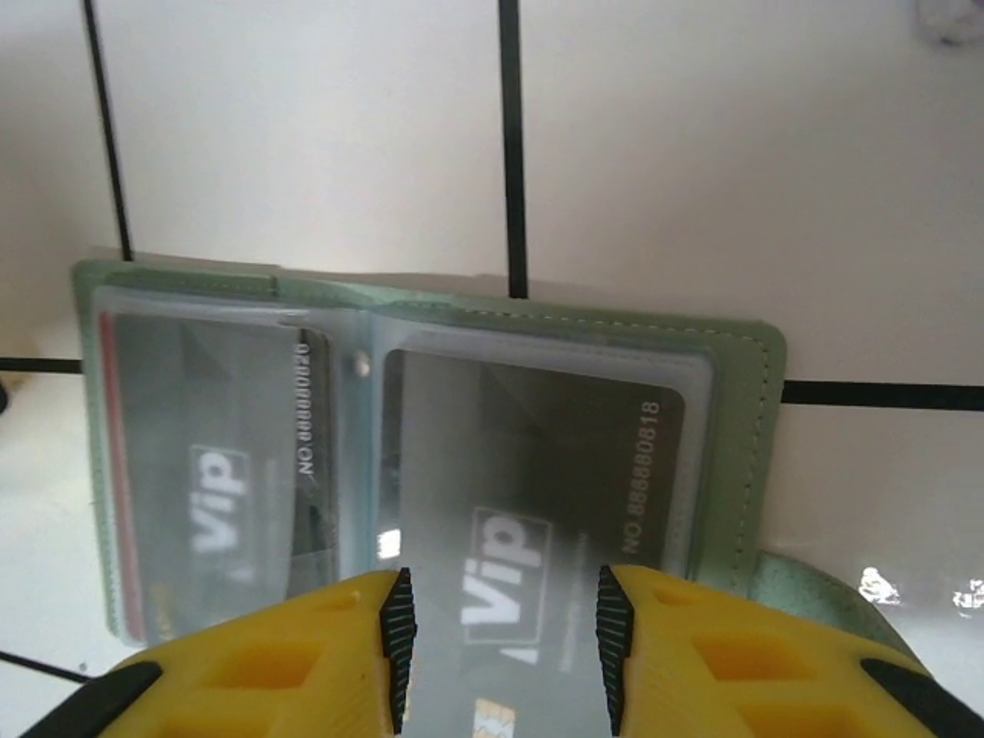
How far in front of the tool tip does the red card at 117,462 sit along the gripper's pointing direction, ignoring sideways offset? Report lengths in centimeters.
Looks like 5.2 cm.
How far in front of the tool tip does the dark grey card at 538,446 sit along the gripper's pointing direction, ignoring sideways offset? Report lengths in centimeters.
Looks like 2.3 cm.
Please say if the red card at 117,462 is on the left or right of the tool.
Looks like left.
